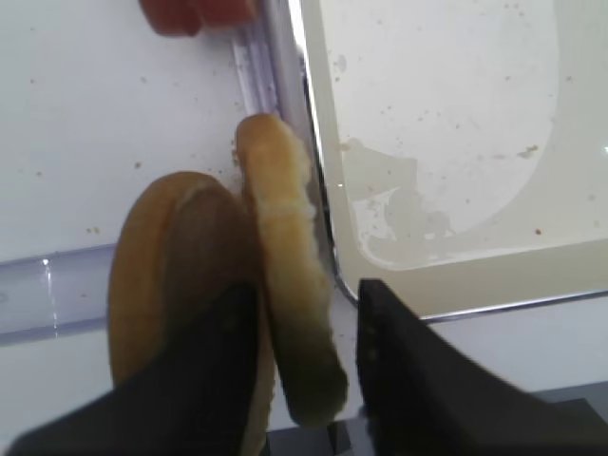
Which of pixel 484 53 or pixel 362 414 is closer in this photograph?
pixel 484 53

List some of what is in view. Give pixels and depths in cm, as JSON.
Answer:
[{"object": "bun halves", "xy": [286, 314], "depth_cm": 9.7}]

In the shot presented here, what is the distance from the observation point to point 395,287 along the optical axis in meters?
0.184

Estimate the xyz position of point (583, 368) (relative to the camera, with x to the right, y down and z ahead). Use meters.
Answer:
(0.123, 0.071, 0.206)

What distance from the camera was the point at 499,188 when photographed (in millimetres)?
181

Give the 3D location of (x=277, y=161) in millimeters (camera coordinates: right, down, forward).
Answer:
(-6, -9, 99)

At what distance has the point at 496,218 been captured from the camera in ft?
0.605

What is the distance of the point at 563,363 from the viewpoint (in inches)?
8.09

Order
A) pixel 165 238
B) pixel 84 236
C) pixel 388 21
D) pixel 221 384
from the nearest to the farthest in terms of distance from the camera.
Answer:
1. pixel 221 384
2. pixel 165 238
3. pixel 388 21
4. pixel 84 236

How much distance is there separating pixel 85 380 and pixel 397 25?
192 millimetres

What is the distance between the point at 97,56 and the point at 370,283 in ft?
0.414

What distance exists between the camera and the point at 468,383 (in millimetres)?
71

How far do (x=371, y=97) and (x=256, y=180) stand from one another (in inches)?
3.42

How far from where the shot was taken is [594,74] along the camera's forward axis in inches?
6.69

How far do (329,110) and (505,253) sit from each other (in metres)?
0.092

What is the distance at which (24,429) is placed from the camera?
209mm

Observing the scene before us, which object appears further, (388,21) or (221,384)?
(388,21)

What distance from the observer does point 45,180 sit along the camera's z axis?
0.178m
